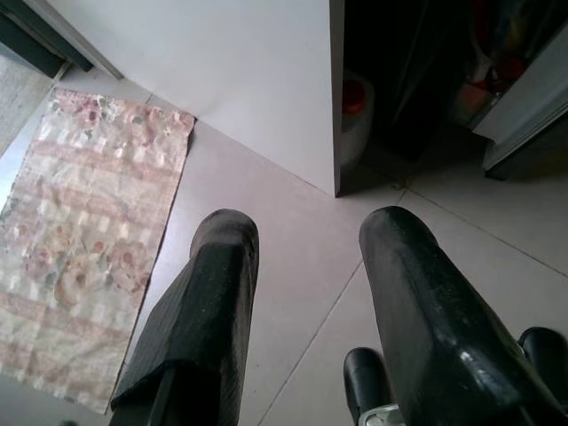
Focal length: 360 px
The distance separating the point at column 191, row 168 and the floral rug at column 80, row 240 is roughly 28.2 centimeters.
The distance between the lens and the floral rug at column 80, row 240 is 75.9 centimeters.
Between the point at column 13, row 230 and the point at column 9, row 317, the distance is 18.6 centimeters.
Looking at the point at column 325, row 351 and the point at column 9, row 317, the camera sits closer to the point at column 325, row 351.
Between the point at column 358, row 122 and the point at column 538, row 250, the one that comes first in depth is the point at column 358, row 122.
